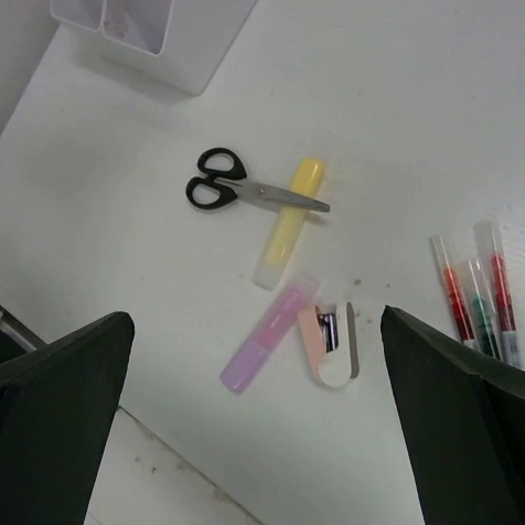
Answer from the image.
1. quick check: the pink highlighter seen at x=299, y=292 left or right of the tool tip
right
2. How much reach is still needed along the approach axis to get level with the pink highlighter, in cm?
about 13.6 cm
